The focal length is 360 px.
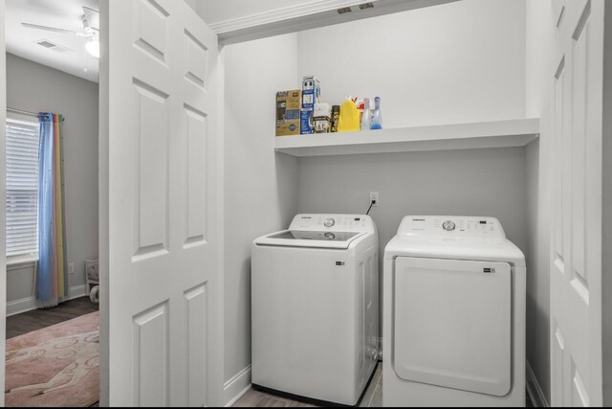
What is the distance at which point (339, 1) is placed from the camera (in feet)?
4.53

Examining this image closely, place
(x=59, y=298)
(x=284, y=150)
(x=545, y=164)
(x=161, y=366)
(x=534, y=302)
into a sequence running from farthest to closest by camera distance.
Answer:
(x=59, y=298) → (x=284, y=150) → (x=534, y=302) → (x=545, y=164) → (x=161, y=366)

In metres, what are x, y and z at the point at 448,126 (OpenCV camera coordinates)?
(0.81, -0.44, 2.07)

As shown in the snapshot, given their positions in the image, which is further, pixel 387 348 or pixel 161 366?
pixel 387 348

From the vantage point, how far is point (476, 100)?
2.40 metres

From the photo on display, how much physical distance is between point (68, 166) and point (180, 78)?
11.4 feet

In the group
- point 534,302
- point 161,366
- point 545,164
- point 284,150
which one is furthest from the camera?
point 284,150

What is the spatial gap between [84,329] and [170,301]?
2.45 metres

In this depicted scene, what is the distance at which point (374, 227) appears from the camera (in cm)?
244

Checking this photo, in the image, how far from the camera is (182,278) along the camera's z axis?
1375 mm

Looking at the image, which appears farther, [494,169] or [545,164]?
[494,169]

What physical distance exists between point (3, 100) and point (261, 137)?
1.41 metres

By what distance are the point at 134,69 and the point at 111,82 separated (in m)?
0.11

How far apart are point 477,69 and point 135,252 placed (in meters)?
2.32

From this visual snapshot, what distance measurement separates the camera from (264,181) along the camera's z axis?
2.33m

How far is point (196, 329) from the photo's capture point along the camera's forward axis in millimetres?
1486

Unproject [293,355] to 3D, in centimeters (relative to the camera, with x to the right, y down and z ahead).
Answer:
(-7, 84, 202)

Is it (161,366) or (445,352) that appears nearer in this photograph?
(161,366)

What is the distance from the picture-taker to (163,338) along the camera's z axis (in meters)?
1.27

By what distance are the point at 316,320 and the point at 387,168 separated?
3.95ft

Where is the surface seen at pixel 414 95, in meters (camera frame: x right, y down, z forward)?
(0.75, -0.76, 2.53)

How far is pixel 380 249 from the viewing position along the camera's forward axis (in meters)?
2.62

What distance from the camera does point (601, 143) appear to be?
648 millimetres
